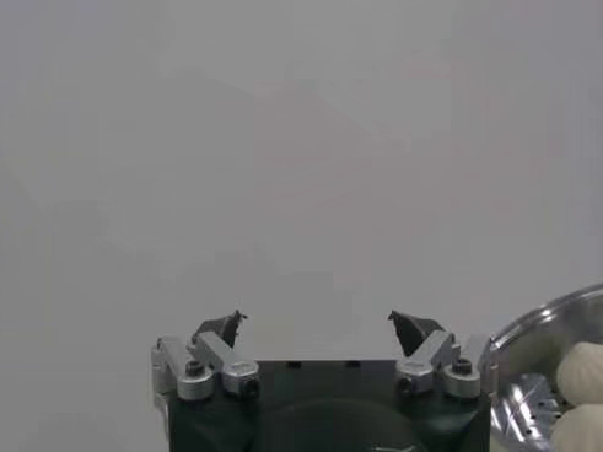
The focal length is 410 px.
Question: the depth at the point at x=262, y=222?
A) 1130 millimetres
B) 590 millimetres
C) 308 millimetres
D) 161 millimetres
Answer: B

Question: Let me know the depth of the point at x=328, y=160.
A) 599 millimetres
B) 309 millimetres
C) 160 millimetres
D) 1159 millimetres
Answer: A

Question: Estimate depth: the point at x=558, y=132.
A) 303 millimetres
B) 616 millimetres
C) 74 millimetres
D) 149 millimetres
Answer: B

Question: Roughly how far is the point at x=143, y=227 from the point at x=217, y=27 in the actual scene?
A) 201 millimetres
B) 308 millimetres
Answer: B

